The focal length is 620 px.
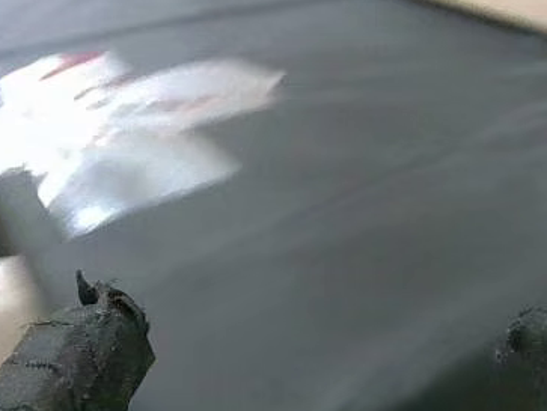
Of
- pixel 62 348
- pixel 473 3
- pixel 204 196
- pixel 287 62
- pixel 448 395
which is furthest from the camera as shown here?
pixel 473 3

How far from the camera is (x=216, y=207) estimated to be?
188 mm

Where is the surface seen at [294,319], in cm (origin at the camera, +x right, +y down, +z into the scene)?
(0.5, 2.7, 14.5)

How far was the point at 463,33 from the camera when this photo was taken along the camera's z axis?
0.32 m

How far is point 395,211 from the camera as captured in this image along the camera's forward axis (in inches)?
7.19

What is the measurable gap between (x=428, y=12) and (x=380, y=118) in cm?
14.6

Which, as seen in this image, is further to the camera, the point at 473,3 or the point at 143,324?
the point at 473,3

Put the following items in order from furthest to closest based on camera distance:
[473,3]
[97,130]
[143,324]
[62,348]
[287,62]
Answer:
[473,3], [287,62], [97,130], [143,324], [62,348]

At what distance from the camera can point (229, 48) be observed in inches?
11.97

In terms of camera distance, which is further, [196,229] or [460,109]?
[460,109]

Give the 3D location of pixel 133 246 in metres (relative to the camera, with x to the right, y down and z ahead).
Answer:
(-0.039, 0.012, 0.174)

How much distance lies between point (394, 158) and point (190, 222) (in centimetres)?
7.5

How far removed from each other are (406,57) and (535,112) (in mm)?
74

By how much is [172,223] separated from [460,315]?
3.36 inches

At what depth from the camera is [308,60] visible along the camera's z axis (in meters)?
0.29

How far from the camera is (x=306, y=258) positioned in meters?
0.17

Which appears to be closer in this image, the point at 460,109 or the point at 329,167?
the point at 329,167

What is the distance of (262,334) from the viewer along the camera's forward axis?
142 millimetres

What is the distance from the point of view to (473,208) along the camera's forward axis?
184 millimetres

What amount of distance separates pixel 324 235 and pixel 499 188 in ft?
0.20

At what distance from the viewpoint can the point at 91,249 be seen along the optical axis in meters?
0.18

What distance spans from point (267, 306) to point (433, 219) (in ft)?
0.20

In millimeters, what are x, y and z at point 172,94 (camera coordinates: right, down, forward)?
(-42, -46, 259)
